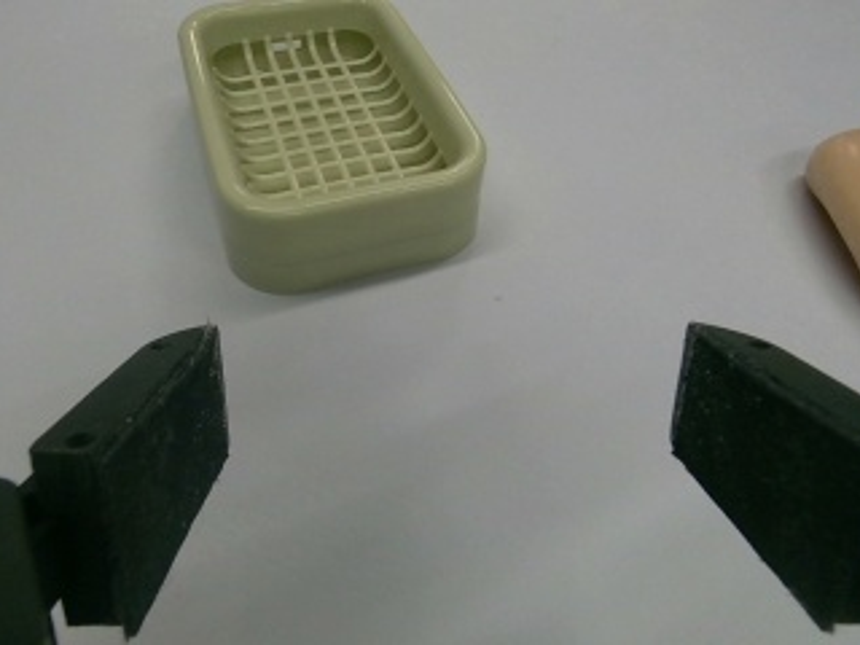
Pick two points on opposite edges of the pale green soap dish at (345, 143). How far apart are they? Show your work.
Physical span ≈ 8.1 cm
Opposite edges: (211, 159), (458, 104)
Span in the image = sqrt((458 - 211)^2 + (159 - 104)^2) = 253 px
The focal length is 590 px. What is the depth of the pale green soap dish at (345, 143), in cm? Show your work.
Depth = focal length * physical span / span in the image = 590 * 8.1 / 253 = 18.9 cm
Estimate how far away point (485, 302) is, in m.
0.185
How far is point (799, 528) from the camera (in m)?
0.072
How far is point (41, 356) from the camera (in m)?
0.167
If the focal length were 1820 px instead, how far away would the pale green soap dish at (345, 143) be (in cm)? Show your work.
Depth = focal length * physical span / span in the image = 1820 * 8.1 / 253 = 58.3 cm
